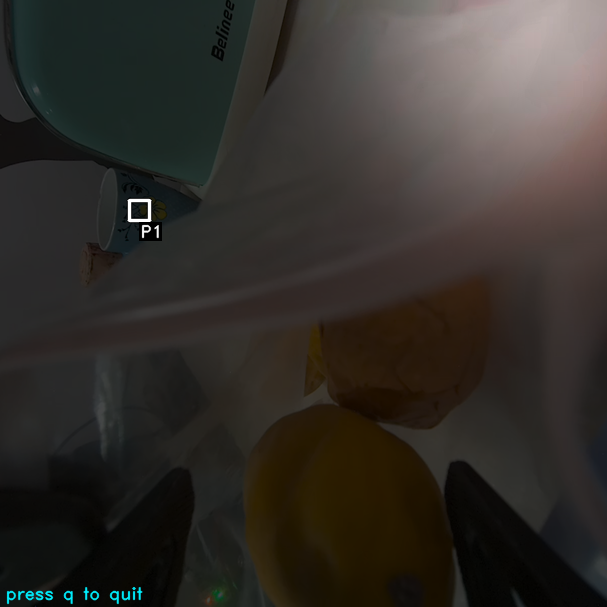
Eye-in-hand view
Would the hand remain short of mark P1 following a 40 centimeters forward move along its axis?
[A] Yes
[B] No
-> B
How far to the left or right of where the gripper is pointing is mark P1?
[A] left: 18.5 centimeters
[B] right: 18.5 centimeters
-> A
